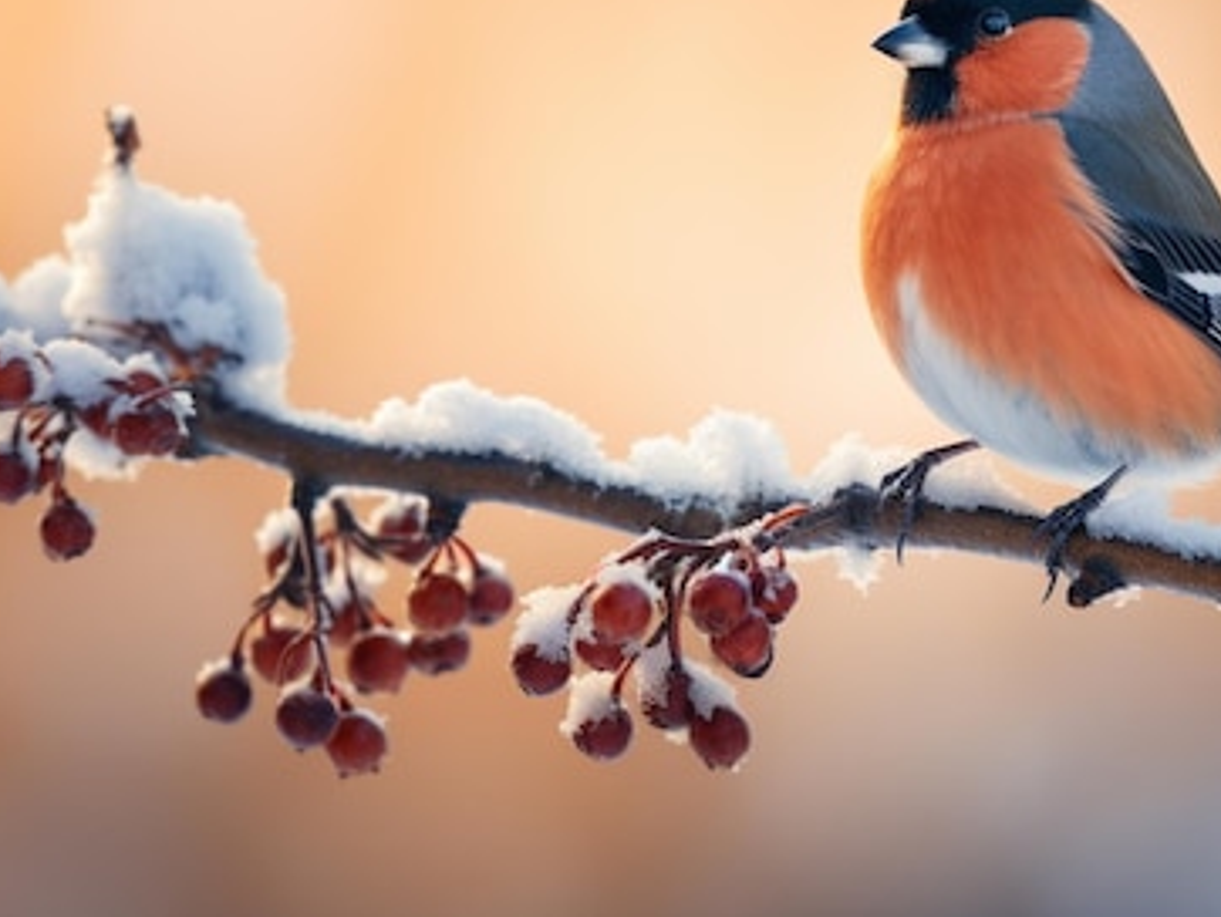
How long is the cluster of red berries near (352, 625) (cm)? Just the number. Answer: 4.7
Need depth of the cluster of red berries near (352, 625) from the camera. Measure in cm. Just the number. Answer: 48.5
So how far away from us is the bullfinch near (1091, 271) in this picture (cm)? Just the number. Answer: 54.4
